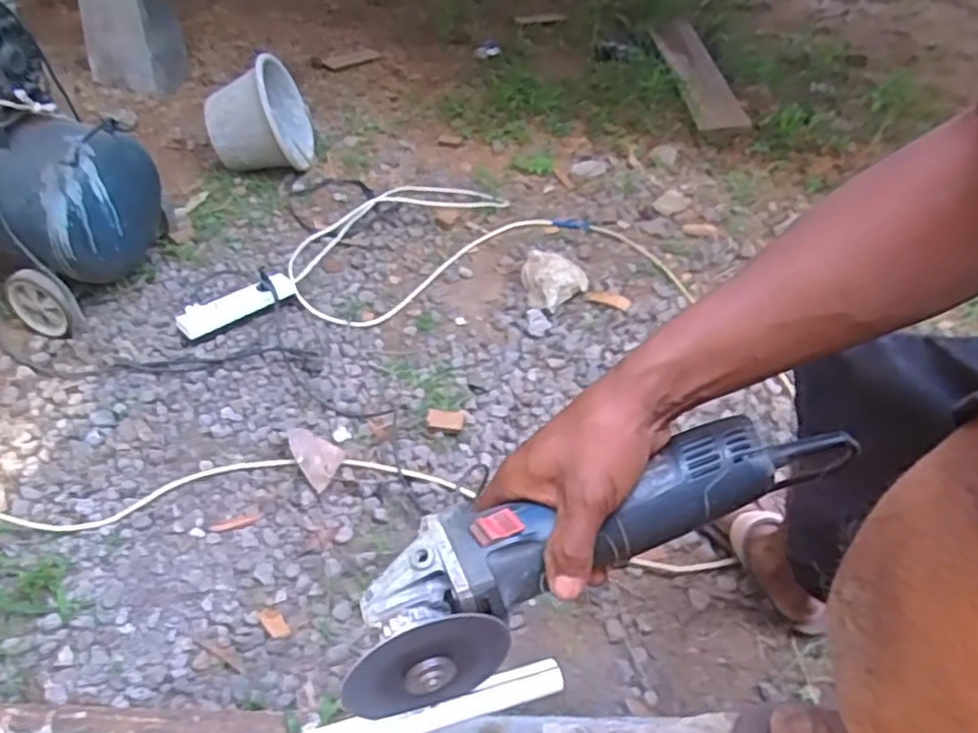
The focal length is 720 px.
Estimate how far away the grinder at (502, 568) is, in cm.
43.9
